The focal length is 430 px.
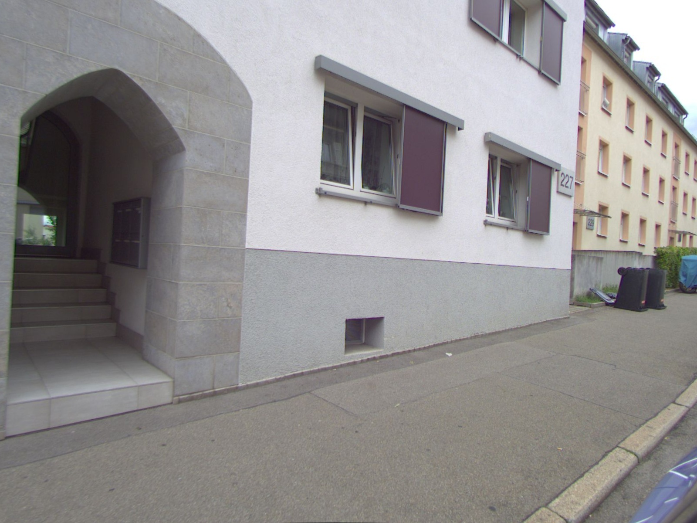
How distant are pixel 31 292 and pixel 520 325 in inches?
290

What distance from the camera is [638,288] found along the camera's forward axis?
10.9 meters

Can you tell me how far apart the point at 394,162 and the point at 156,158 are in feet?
10.0

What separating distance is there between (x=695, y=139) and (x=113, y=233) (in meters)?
36.7

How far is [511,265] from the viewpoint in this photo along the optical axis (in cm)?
751

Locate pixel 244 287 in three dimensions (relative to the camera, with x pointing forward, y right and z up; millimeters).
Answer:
(4070, -991, -239)

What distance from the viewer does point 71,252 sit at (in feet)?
23.1

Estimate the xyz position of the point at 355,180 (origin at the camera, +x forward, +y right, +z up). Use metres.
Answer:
(5.40, 0.08, 0.97)

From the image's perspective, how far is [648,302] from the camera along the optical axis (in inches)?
447

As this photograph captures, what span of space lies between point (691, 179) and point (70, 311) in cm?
3604

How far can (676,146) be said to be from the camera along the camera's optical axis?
87.0 feet

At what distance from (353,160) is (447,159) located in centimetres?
161

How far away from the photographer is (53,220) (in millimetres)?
6842

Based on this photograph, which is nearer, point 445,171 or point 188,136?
point 188,136

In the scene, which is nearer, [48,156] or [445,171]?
[445,171]

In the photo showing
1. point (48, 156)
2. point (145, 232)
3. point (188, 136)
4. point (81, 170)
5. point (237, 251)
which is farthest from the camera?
point (48, 156)

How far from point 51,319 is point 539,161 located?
25.7ft

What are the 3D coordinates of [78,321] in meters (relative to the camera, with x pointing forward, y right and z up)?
(5.16, -3.28, -0.71)

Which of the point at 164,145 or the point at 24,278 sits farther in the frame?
the point at 24,278

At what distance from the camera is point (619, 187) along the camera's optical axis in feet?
65.6

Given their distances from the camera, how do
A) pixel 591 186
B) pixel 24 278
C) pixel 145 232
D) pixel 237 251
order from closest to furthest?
pixel 237 251, pixel 145 232, pixel 24 278, pixel 591 186

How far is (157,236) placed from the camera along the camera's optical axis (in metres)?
4.08

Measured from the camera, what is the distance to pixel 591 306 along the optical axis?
1075 centimetres
